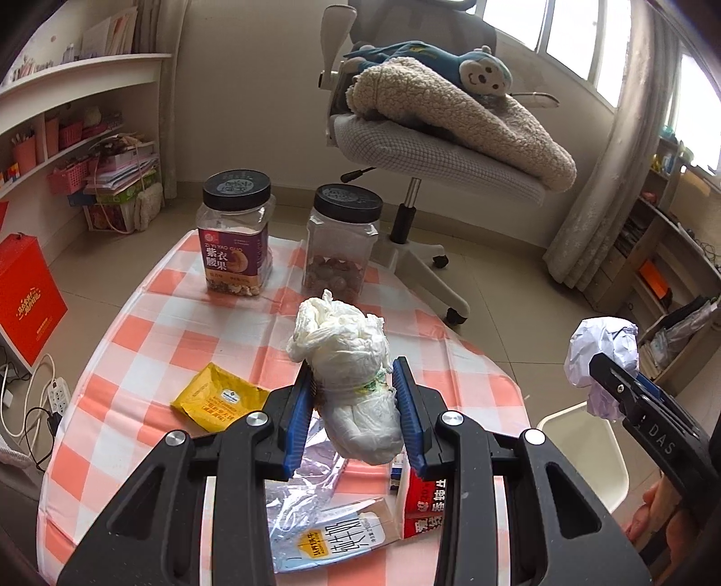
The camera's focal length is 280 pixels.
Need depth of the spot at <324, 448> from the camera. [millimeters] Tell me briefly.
The camera is separated from the spot at <324, 448> by 218 millimeters.

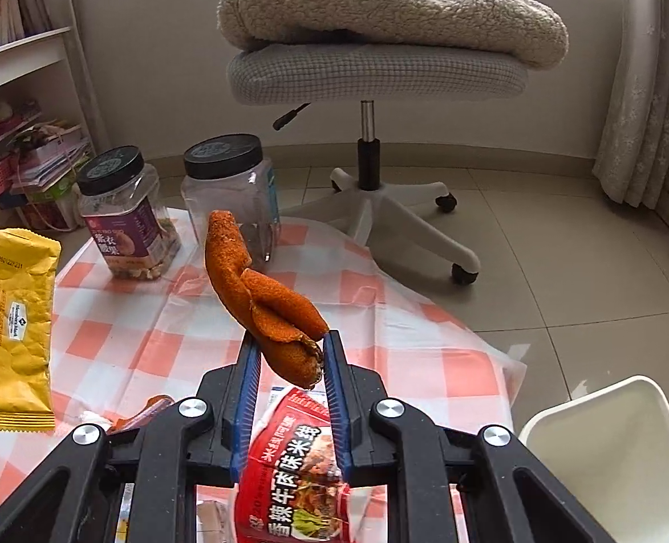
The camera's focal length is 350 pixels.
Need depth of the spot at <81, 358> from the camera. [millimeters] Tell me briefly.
The camera is separated from the spot at <81, 358> by 334 millimeters.

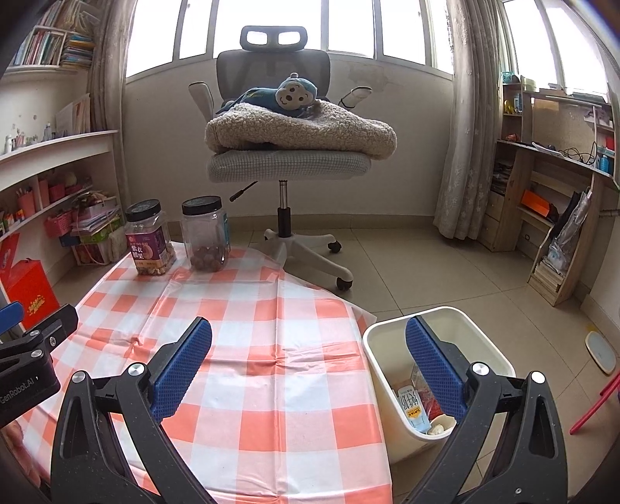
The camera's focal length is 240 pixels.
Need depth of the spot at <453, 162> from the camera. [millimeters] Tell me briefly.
The camera is separated from the spot at <453, 162> by 1103 millimeters.

